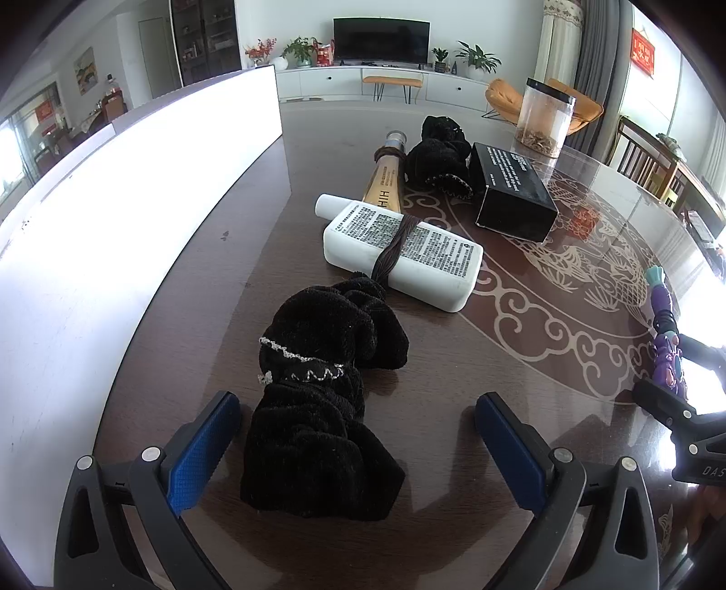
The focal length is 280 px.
How far is the black velvet scrunchie at pixel 318,404 from where the picture was taken?
a: 12.9cm b: 8.6cm
Answer: b
Estimate the camera's range to the black box at pixel 512,189.
a: 15.7cm b: 8.6cm
Answer: a
Straight-line distance, the black box at pixel 512,189 to point 173,297?
a: 14.7cm b: 23.8cm
Answer: b
Guess how far point 167,218 is from the lens.
a: 72.6cm b: 33.1cm c: 15.1cm
Answer: c
Camera-to-point 359,474 range?
a: 35.1cm b: 7.8cm c: 16.6cm d: 74.3cm
Answer: b
Between the black velvet scrunchie at pixel 318,404 and the tall white panel at pixel 136,204, what's the distance?
a: 55.7cm b: 106.0cm c: 29.3cm d: 15.4cm
Answer: d
how far away is the tall white panel at pixel 136,204 from the camera in this shot
a: 11.8cm b: 20.1cm
Answer: a
Which is the far one, the gold tube at pixel 385,184 or the white bottle at pixel 408,250?
a: the gold tube b: the white bottle
Answer: a
